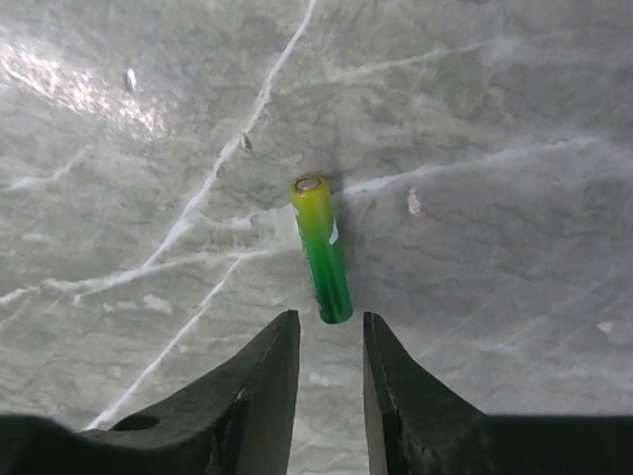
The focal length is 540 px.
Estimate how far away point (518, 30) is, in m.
0.125
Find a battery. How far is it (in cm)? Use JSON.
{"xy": [311, 192], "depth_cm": 13.8}
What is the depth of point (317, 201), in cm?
13.9
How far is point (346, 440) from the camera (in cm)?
19.8
